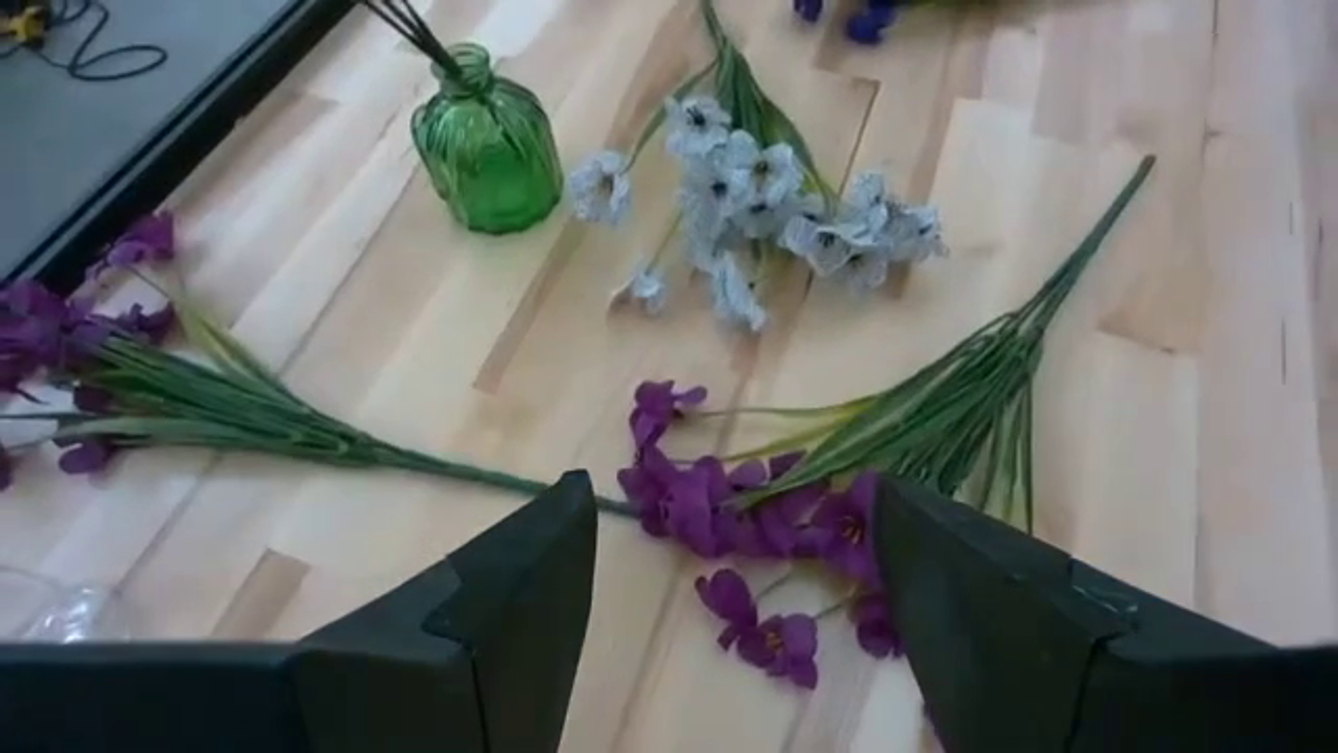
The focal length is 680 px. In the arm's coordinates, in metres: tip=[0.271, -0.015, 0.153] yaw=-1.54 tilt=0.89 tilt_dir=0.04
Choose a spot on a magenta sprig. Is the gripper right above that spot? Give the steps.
Magenta sprig: pixel (759, 515)
Going straight down, the gripper lands at: (710, 661)
Gap right in the image ≈ 0.020 m
Gap up in the image ≈ 0.049 m
Image right, in the arm's axes = (cos(yaw), sin(yaw)) = (cos(-1.54), sin(-1.54)) = (0.031, -1.000)
Image up, in the arm's axes = (-sin(yaw), cos(yaw)) = (1.000, 0.031)
Move = gap right * image right + gap up * image up = 0.020 * (0.031, -1.000) + 0.049 * (1.000, 0.031) = (0.050, -0.018) m
New position = tip + move = (0.271, -0.015) + (0.050, -0.018) = (0.321, -0.033) m
Length of the move = sqrt(0.050^2 + (-0.018)^2) = 0.053 m
Lined up (within 0.02 m)? 0.053 >= 0.02, so no
